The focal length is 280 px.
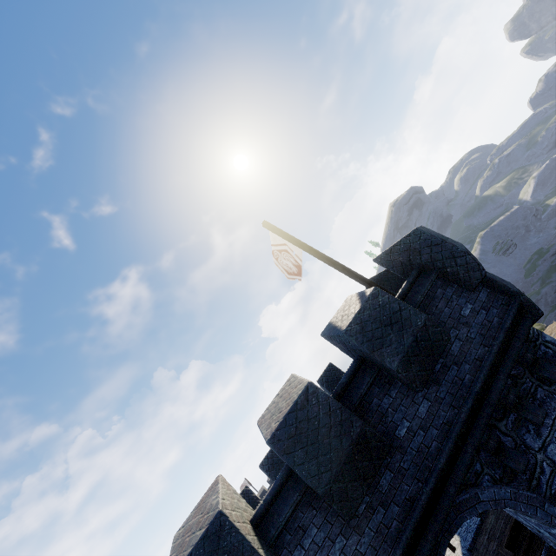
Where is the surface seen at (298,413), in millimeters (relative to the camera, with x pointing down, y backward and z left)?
(2506, -5156, -379)

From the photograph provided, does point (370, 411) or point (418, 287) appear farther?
point (418, 287)

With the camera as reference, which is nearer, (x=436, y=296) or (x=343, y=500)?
(x=343, y=500)

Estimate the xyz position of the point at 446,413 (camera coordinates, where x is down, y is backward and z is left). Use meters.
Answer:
(2.61, -5.34, -3.23)

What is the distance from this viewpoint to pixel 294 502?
491 cm

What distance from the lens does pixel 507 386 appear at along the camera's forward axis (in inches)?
218

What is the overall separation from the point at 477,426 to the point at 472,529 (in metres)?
9.82

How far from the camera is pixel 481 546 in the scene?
9.98 metres

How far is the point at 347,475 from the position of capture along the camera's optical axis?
4.72 m

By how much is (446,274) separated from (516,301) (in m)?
1.47

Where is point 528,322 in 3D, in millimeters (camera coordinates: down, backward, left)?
(965, -5996, -5406)

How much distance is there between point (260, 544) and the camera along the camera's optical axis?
4562 mm

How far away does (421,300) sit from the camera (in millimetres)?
6328

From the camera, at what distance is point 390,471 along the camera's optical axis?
5031 mm

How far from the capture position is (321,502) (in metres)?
4.93

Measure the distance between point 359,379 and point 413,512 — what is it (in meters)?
2.25

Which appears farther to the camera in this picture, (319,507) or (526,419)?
(526,419)

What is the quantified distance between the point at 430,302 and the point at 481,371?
1638 mm

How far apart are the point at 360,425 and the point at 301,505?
176cm

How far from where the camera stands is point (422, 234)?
6.65 meters

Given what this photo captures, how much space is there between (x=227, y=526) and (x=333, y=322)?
14.2 ft
